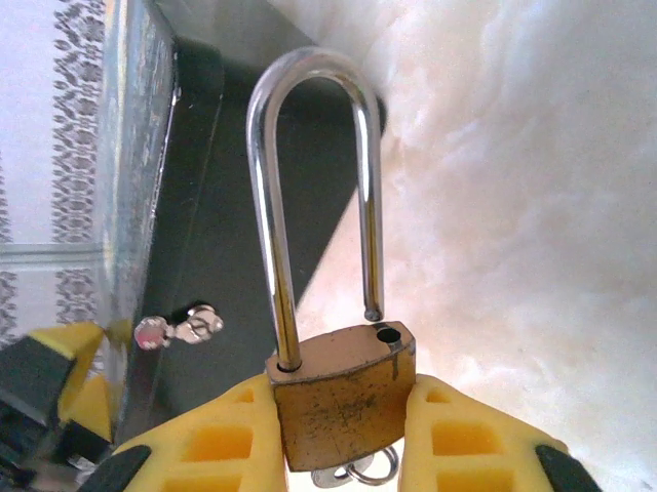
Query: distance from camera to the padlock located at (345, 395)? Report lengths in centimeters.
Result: 8.1 centimetres
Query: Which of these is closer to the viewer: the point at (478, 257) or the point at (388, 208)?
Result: The point at (478, 257)
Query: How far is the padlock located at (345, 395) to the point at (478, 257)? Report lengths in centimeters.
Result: 7.4 centimetres
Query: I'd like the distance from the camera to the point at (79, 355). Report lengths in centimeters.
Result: 24.5 centimetres
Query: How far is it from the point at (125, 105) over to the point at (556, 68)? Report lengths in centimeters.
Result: 17.7 centimetres
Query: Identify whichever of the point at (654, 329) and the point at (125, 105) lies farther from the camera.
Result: The point at (125, 105)
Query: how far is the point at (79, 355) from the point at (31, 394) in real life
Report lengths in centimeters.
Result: 3.0 centimetres
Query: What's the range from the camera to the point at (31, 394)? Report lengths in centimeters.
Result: 22.3 centimetres
